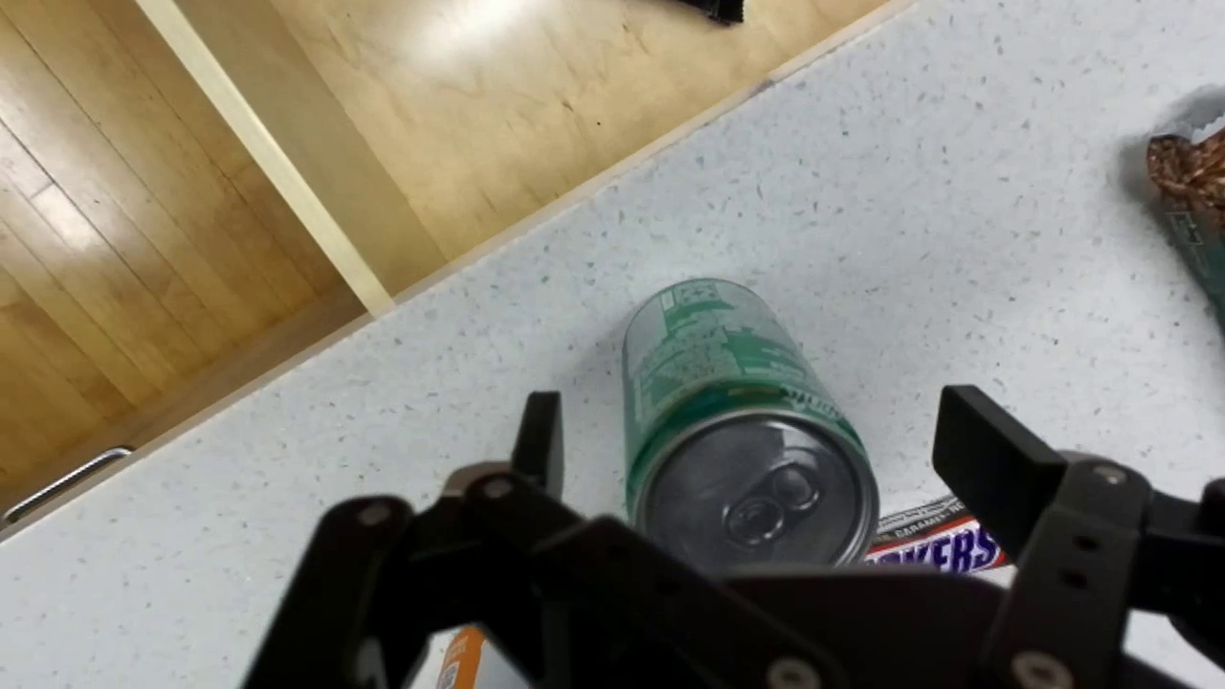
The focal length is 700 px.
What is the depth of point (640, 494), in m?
0.15
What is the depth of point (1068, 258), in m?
0.24
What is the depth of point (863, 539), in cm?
15.8
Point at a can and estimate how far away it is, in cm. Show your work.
Pixel: (750, 484)
Edge pixels: (624, 433), (843, 416)
Size in pixels = sqrt((843 - 624)^2 + (433 - 416)^2) = 220 px
Physical size ≈ 5.0 cm
Depth = focal length * physical size / size in pixels = 700 * 5.0 / 220 = 15.9 cm
